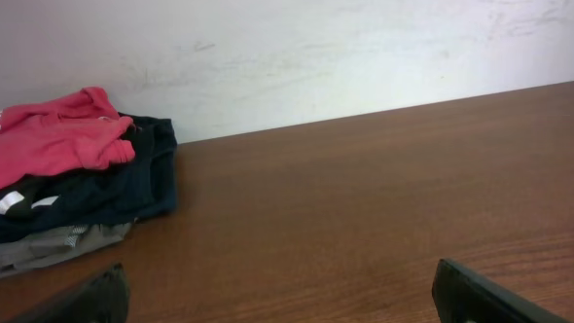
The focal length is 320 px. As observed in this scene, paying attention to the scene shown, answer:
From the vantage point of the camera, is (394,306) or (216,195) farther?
(216,195)

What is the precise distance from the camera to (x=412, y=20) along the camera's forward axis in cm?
57.7

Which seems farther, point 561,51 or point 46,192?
point 561,51

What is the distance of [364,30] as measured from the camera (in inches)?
22.51

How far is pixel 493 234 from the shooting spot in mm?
328

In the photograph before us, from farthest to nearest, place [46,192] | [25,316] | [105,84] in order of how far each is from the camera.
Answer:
[105,84], [46,192], [25,316]

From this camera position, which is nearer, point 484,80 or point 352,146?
point 352,146

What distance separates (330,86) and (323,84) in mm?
14

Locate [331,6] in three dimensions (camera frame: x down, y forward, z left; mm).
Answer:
(-266, 544, -76)

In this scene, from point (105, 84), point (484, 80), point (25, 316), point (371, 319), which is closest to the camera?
point (25, 316)

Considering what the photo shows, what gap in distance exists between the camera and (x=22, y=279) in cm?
34.2

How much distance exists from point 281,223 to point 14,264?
0.992 feet

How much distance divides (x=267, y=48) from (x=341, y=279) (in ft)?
1.37

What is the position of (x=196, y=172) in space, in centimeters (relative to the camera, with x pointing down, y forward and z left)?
(1.8, 51.1, 14.8)

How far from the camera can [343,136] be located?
1.863ft

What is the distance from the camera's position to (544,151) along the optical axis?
1.497 feet

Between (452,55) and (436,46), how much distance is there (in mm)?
44

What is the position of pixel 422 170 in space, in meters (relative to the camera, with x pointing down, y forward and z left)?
(0.013, 0.445, -0.191)

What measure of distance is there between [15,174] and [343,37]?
0.52m

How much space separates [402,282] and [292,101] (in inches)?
16.05

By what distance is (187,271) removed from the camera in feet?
1.07

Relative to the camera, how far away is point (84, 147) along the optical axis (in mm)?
380

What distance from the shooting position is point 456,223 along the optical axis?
34.9cm
